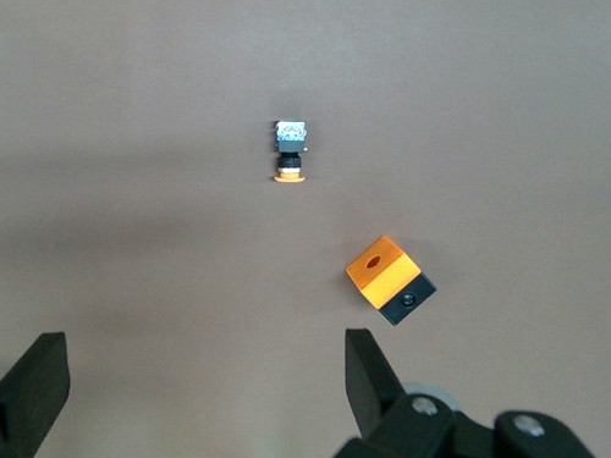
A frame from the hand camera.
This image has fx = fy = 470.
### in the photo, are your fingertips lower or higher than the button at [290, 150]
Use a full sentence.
The fingertips are lower in the photo.

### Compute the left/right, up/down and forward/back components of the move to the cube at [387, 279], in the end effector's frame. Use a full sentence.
Measured from the fingertips in the end effector's frame, the cube at [387, 279] lies 19.4 cm right, 12.0 cm down and 38.6 cm forward.

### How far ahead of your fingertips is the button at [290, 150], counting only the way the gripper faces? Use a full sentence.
The fingertips would draw even with the button at [290, 150] after a forward move of 42.4 cm.

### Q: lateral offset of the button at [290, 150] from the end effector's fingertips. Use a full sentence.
To line the gripper up with the button at [290, 150], it needs to move 7.9 cm right.

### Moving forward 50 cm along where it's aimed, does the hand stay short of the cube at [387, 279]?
no

